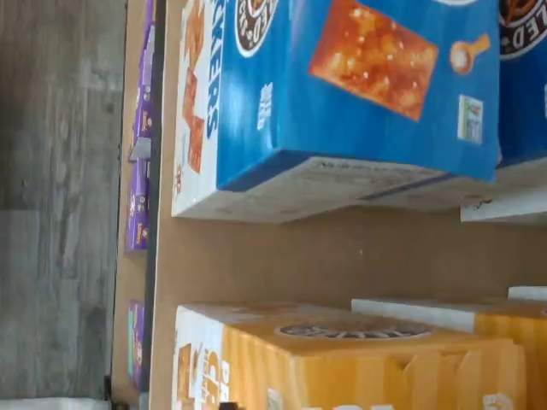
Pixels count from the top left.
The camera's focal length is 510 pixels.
how far is the spot at pixel (461,346) from the blue-topped box at (343,85) in real life
Roughly is fine. Say it as you would aloud. Answer: three inches
What's the range from the camera to the blue-topped box at (343,85)? Roughly is fine. Say it as you would aloud. Answer: six inches
Is the spot at pixel (242,49) nearer the camera than the spot at pixel (51,373), or is it the reverse? Answer: the spot at pixel (242,49)
In terms of depth, which comes first from the camera: the spot at pixel (69,248) or the spot at pixel (269,59)? Answer: the spot at pixel (269,59)
The spot at pixel (94,293) is how far from the camera? Roughly is fine. Say it as you would aloud. Answer: forty inches
Tell me: the spot at pixel (461,346) or the spot at pixel (8,383), which is nearer the camera? Answer: the spot at pixel (461,346)
